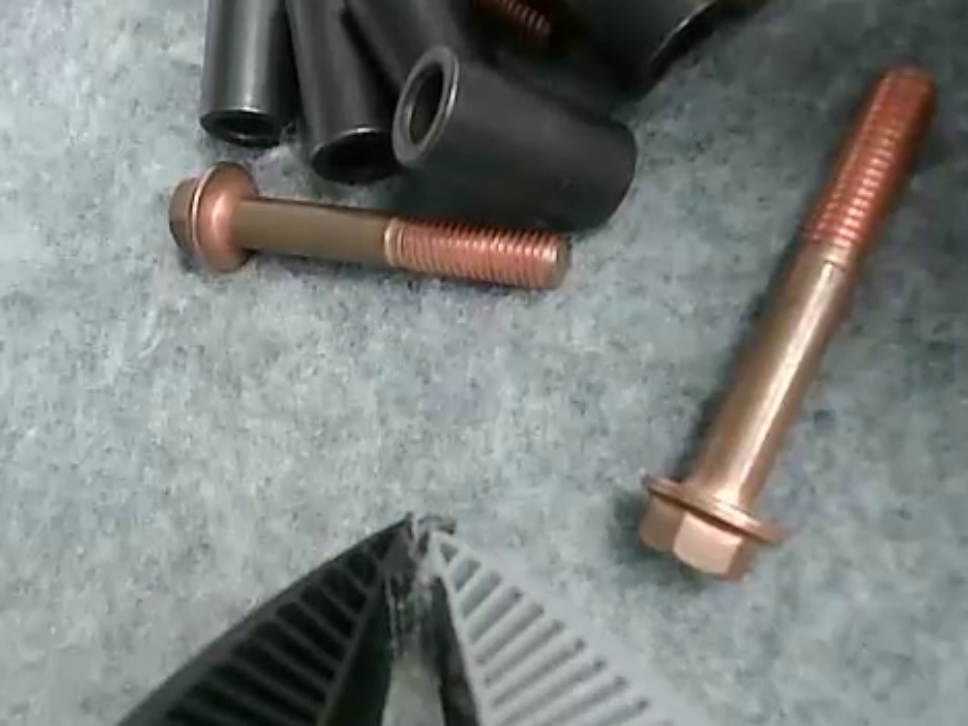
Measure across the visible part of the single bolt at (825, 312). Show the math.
Physical span ~ 6.3 cm
Endpoints: (683, 561), (911, 164)
Apparent span = sqrt((911 - 683)**2 + (561 - 164)**2) = 458 px
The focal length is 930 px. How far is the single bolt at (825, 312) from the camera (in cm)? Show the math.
Distance from the camera = focal length * physical span / apparent span = 930 * 6.3 / 458 = 12.8 cm
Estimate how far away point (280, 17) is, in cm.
17.3
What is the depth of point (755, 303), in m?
0.14
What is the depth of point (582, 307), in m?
0.15
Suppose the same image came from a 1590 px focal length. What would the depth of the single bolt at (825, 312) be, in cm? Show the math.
Distance from the camera = focal length * physical span / apparent span = 1590 * 6.3 / 458 = 21.9 cm
